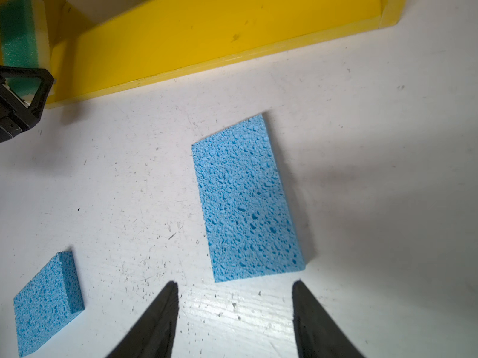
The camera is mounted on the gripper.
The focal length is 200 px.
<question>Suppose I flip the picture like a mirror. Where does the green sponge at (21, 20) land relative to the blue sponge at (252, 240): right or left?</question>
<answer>right</answer>
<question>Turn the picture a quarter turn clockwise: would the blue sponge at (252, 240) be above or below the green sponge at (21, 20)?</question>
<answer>below</answer>
